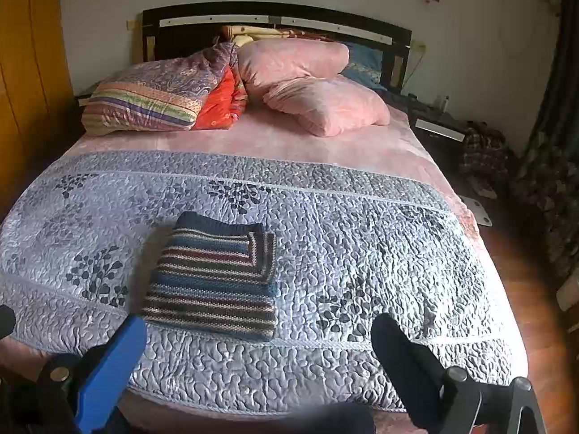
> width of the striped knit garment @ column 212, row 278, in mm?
280 mm
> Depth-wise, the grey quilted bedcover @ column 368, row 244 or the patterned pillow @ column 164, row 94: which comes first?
The grey quilted bedcover
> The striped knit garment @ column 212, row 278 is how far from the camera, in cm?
61.1 cm
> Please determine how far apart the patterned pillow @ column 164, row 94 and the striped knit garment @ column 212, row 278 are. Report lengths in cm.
74.3 cm
